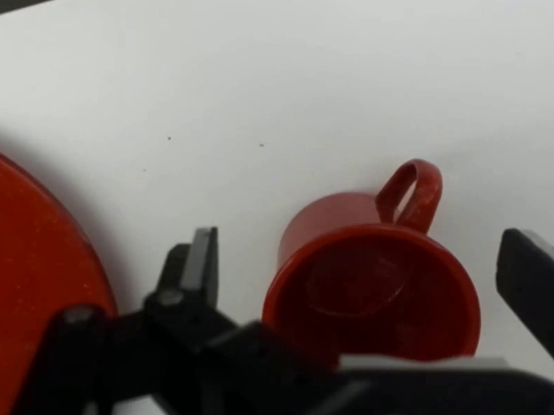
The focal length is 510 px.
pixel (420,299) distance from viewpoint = 11 inches
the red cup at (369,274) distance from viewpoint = 12 inches
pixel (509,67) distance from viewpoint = 11 inches
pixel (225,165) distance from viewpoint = 11 inches
